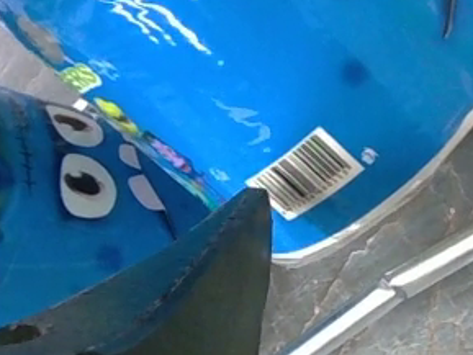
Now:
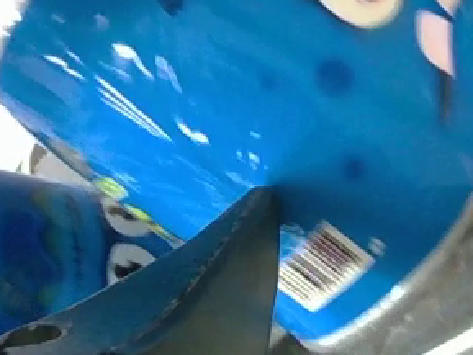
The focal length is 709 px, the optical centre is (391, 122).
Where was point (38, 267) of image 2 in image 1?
out of view
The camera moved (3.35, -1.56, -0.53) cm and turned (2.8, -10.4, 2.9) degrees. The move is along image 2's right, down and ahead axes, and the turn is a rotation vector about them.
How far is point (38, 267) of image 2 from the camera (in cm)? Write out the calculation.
Match in image 1: out of view, so can't triangulate
Estimated depth ≈ 21.0 cm
